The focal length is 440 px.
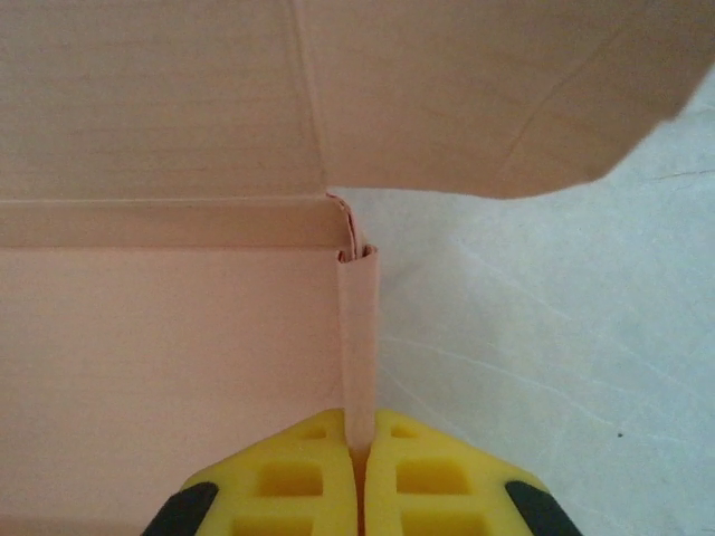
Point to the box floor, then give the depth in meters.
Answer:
(169,357), 0.119 meters

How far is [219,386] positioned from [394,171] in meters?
0.073

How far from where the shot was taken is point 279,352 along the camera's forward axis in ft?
0.377

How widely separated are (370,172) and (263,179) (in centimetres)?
2.7

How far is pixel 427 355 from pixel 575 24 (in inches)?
3.36

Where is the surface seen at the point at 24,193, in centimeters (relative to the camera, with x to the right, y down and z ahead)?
(-9.0, -2.1, 11.9)

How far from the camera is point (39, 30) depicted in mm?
114

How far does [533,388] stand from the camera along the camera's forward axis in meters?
0.112

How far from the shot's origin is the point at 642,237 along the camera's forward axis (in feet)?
0.347

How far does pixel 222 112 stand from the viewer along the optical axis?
11.1cm

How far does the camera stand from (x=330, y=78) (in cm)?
10.6

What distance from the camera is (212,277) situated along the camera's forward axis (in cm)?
11.5

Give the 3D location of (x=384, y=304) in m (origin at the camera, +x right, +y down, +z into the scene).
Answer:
(0.008, 0.009, 0.114)

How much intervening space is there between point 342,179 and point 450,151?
2.8cm

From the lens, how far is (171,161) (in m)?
0.113

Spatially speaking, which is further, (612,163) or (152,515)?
(152,515)
